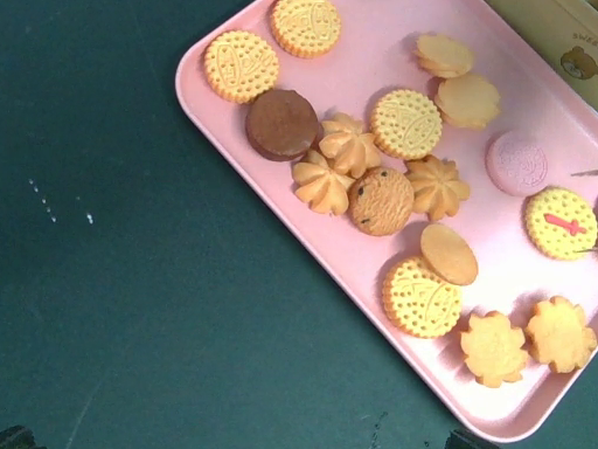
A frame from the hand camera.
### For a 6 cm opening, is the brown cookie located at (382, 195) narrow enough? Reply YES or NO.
YES

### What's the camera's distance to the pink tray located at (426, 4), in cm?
36.5 cm

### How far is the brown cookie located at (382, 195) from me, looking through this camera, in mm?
309 mm

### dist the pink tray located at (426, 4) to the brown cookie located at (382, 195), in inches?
6.1 in

